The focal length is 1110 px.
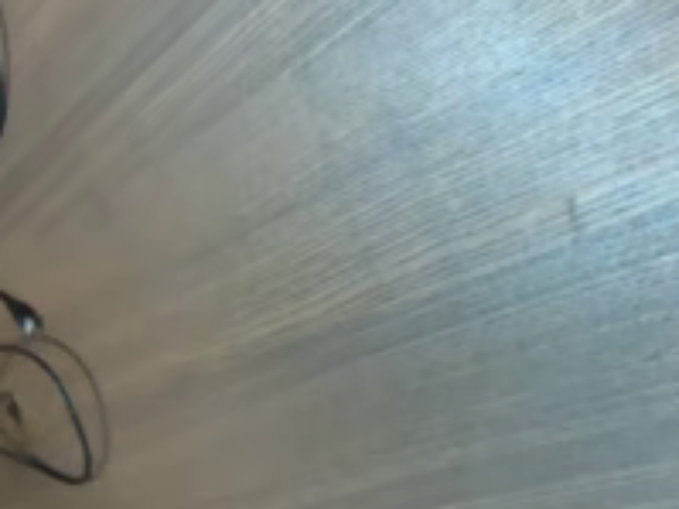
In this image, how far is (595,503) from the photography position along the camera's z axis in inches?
15.11

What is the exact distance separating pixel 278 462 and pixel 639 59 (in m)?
0.265

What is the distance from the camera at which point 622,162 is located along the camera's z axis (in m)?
0.344

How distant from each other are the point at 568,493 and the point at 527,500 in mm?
20

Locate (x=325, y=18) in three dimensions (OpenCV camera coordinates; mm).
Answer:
(-4, -91, 427)

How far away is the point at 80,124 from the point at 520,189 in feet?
0.905

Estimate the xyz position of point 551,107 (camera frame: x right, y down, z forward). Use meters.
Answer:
(0.070, -0.049, 0.360)

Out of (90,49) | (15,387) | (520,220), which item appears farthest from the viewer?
(15,387)

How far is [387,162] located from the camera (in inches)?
16.51

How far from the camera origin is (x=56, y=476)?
0.673 m

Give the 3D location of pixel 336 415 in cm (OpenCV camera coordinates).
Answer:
(0.0, 6.7, 47.4)

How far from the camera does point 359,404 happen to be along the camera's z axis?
1.515 ft

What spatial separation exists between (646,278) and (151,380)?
0.302 m

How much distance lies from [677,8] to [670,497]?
0.521ft

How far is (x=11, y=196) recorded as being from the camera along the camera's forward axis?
63.6 centimetres

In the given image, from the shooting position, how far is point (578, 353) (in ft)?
1.227

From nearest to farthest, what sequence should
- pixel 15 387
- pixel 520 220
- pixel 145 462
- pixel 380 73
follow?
pixel 520 220 → pixel 380 73 → pixel 145 462 → pixel 15 387

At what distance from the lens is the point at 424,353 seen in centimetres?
42.8

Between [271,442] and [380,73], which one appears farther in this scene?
[271,442]

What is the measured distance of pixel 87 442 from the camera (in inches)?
25.03

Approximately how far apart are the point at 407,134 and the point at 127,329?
9.13 inches

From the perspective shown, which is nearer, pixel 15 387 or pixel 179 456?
pixel 179 456
